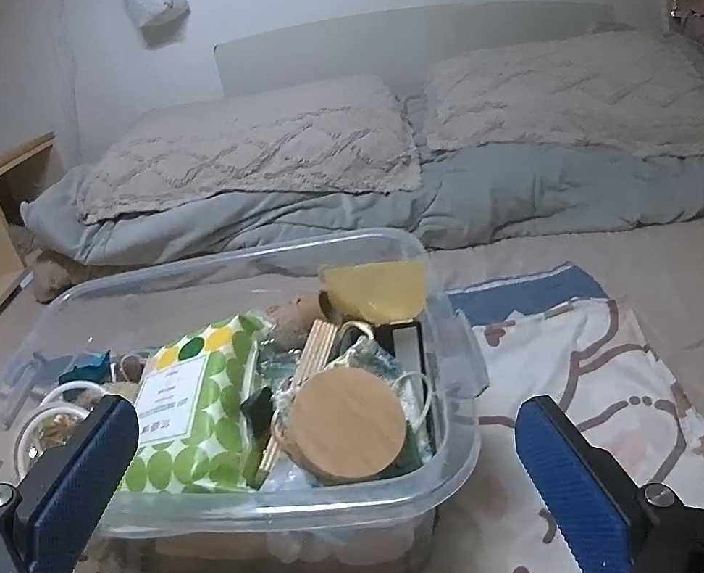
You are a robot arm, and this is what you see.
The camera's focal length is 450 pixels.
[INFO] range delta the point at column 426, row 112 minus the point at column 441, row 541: 51.8cm
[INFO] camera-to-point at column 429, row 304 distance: 29.6cm
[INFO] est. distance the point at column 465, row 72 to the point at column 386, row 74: 29.6cm
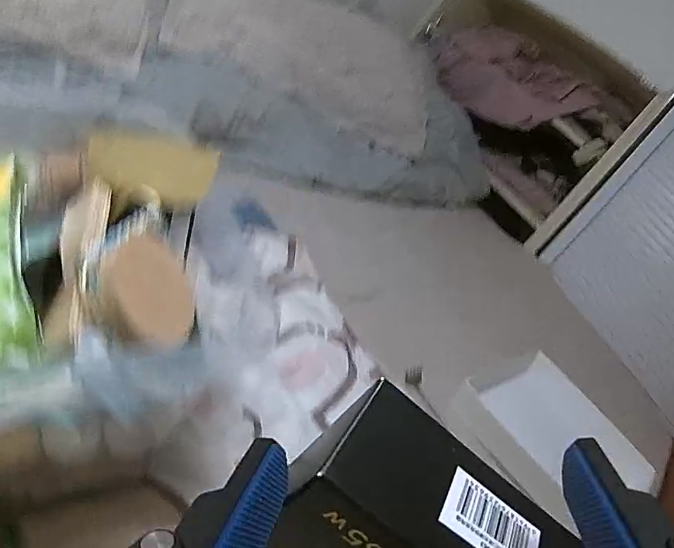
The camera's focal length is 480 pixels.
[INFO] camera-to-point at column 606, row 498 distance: 7.4cm
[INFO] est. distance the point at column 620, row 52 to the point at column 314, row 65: 81.9cm
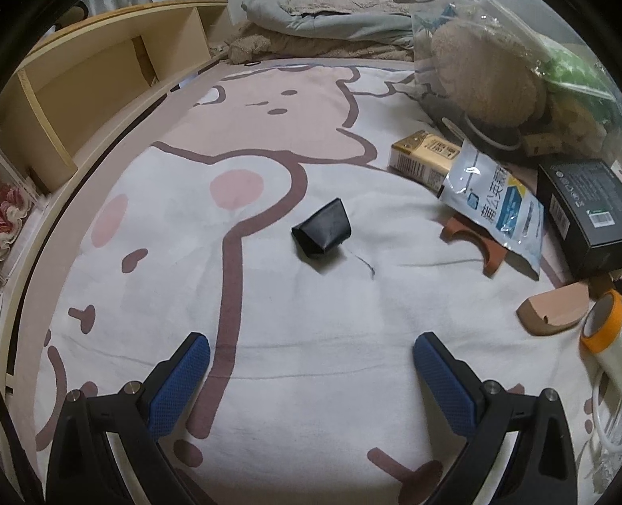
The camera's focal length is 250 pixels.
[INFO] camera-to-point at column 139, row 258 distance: 13.5cm
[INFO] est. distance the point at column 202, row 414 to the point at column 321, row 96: 36.8cm
